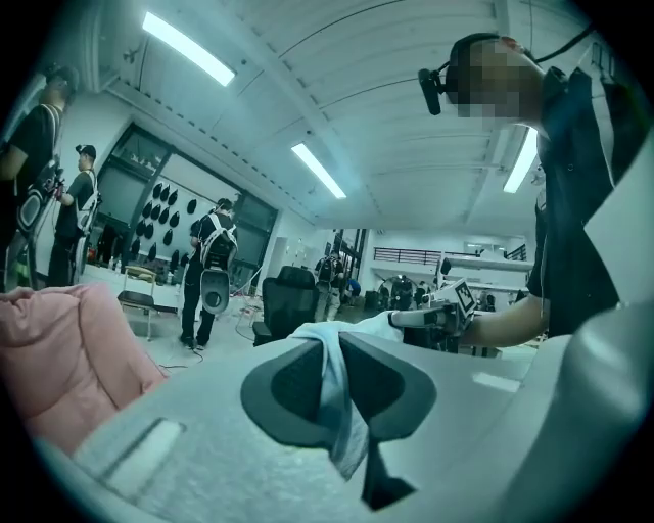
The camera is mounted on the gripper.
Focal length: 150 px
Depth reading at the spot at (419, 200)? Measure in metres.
2.51 m

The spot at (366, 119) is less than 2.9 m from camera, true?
yes

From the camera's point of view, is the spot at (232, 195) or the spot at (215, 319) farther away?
the spot at (232, 195)

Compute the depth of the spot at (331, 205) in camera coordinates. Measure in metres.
3.51 m

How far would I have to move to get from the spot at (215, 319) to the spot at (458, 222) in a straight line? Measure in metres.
5.02 m

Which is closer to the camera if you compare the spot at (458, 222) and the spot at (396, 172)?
the spot at (396, 172)

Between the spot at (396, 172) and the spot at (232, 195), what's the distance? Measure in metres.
3.01 m

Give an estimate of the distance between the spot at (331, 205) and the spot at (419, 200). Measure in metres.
1.90 m

